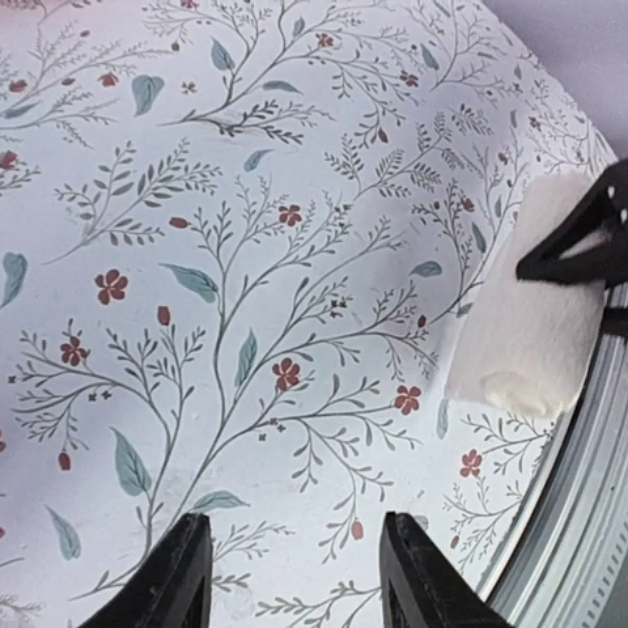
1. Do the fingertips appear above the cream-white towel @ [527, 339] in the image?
No.
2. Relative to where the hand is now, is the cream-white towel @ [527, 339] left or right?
Confirmed: right.
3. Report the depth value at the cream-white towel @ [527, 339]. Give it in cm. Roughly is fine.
Maybe 17 centimetres.
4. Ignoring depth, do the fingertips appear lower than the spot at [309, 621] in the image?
No.
